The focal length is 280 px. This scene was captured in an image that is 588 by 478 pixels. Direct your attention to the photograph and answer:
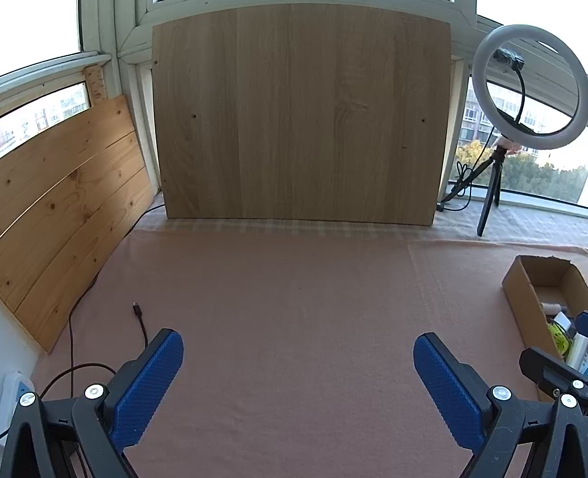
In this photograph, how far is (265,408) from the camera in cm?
26.1

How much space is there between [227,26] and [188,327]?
0.492m

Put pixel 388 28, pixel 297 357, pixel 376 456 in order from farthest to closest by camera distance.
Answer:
1. pixel 388 28
2. pixel 297 357
3. pixel 376 456

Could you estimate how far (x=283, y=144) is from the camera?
47.5 cm

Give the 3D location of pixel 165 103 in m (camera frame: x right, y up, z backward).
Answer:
(-0.243, 0.259, -0.447)

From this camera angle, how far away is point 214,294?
1.291ft

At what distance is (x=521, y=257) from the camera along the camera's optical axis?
34.6cm

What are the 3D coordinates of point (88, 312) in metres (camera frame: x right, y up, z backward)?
(-0.332, -0.115, -0.352)

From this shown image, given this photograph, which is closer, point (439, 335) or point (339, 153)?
point (439, 335)

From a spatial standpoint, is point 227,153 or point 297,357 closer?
point 297,357

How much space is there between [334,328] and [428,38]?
50.5 centimetres

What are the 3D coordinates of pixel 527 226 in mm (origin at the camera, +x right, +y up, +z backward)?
(590, 39, -527)

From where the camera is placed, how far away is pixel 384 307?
1.205ft

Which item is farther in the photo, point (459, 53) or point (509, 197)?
point (509, 197)

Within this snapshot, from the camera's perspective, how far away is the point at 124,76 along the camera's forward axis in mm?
449

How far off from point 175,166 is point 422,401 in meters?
0.557

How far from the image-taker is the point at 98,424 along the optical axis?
0.155 ft

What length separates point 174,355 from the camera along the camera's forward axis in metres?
0.095

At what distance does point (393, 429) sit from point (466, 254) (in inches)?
13.70

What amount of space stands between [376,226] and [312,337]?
0.893ft

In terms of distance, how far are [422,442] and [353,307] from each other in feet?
0.668

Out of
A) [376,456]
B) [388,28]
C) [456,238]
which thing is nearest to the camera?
[376,456]

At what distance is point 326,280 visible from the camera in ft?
1.354
